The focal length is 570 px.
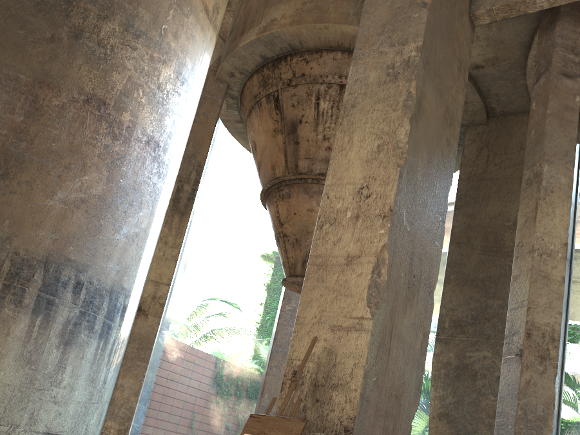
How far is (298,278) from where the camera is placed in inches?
303

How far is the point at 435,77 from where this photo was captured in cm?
498

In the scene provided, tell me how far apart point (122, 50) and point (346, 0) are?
498cm

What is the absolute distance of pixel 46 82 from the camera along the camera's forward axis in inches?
384

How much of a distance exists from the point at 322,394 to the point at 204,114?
18.3 ft

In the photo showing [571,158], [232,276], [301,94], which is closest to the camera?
[571,158]

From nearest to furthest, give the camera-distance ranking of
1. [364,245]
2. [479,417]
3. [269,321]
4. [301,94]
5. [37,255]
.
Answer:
[364,245], [479,417], [301,94], [37,255], [269,321]

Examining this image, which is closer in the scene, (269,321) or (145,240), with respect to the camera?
(145,240)

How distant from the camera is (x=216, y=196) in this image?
26300 millimetres

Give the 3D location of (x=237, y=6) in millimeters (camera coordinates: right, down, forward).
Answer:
(-781, -3080, 8845)

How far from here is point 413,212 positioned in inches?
176

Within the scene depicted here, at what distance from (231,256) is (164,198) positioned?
13.1m

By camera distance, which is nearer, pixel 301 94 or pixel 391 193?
pixel 391 193

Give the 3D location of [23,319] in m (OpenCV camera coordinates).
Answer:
(-4.13, 1.57, 8.54)

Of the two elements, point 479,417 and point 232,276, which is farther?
point 232,276

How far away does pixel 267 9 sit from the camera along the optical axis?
7.81 m

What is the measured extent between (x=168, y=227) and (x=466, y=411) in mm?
4507

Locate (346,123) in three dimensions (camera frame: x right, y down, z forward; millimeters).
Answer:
(457, -753, 4774)

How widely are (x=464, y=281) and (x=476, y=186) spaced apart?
4.57 feet

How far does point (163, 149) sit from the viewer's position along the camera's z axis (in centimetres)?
1136

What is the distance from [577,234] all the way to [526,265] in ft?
134

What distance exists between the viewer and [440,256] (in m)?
4.96

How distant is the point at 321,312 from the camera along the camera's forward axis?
13.3ft
